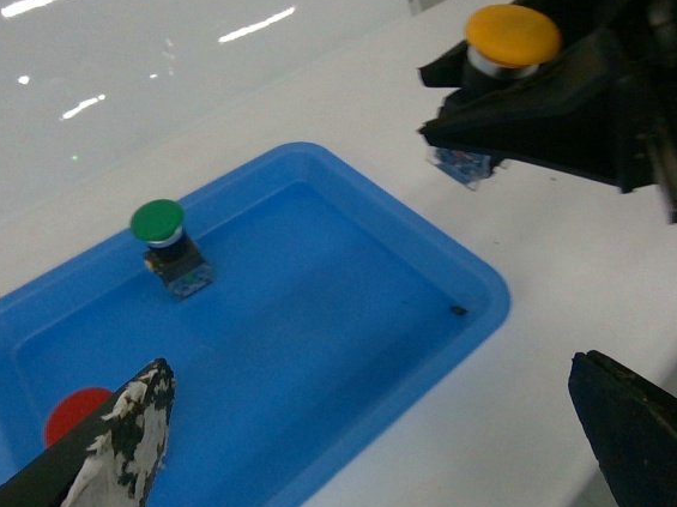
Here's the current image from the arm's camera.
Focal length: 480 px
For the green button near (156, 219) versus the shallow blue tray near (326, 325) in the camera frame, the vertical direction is up.
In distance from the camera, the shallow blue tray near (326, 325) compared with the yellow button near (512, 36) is farther.
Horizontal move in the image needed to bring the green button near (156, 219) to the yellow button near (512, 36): right.
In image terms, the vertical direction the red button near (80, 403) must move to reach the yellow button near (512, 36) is up.
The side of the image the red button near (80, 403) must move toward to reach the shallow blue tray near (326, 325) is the right.
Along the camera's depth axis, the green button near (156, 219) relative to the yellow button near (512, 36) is farther.
